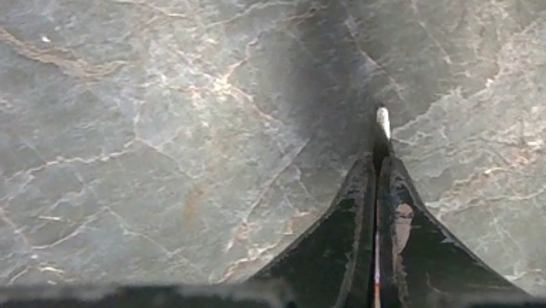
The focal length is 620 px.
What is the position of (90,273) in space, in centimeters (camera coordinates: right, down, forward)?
(-4.5, 3.0, 17.0)

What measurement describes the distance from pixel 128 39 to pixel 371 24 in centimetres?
5.5

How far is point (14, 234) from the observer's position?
0.17 metres

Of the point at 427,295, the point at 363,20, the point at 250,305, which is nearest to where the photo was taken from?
the point at 250,305

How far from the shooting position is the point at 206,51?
144 millimetres

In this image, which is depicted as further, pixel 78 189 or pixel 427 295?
pixel 78 189

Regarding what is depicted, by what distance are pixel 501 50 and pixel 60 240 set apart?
118mm

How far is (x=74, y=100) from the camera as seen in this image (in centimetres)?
15.2

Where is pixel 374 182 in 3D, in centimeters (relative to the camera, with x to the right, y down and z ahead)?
(2.1, 0.6, 12.7)

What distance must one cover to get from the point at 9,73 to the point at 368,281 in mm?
107

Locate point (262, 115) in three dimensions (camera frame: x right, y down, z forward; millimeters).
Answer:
(-2, -9, 149)

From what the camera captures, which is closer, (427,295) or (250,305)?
(250,305)

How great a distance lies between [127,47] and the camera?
14.6cm

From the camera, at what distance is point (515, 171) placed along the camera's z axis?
0.482 feet

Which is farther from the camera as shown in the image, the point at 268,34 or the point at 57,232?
the point at 57,232

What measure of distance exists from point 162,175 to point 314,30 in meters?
0.05

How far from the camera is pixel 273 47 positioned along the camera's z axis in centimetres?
14.2

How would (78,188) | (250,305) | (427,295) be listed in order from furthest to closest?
(78,188) > (427,295) > (250,305)

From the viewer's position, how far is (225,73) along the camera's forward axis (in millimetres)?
146

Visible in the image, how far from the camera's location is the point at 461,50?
137 millimetres

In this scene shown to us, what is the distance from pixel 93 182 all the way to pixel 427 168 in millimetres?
81

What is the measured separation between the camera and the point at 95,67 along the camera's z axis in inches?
5.85

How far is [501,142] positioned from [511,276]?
39mm
